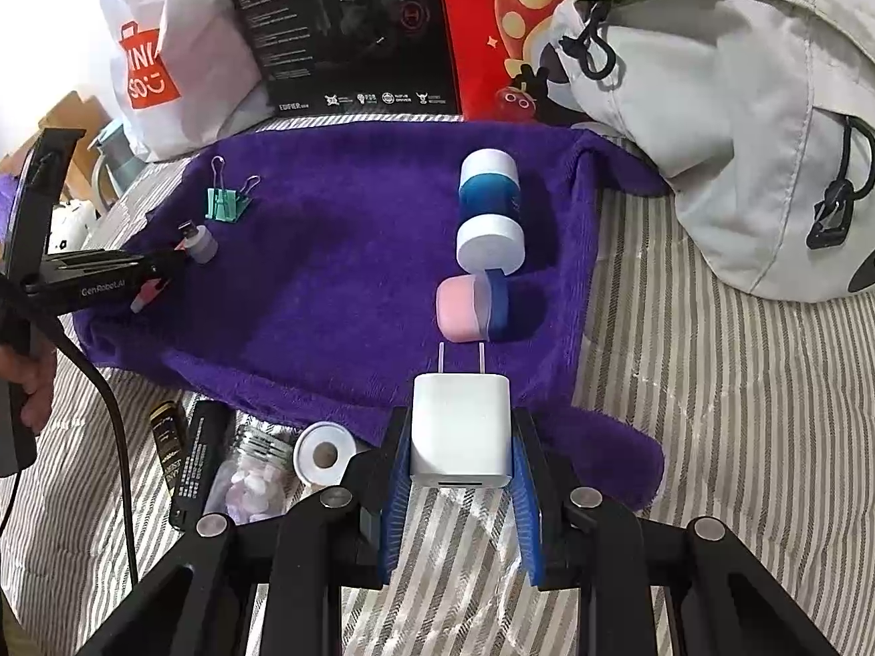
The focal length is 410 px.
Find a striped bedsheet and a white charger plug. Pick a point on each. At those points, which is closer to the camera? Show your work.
Striped bedsheet: pixel (803, 425), depth ≈ 15.6 cm
White charger plug: pixel (461, 413), depth ≈ 10.7 cm
Compare the depths: 10.7 < 15.6
Closer to the camera: white charger plug
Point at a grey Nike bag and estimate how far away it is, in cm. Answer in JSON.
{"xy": [725, 54], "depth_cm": 12.9}
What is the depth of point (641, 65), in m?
0.161
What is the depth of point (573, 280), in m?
0.184
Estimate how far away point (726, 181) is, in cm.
17.0
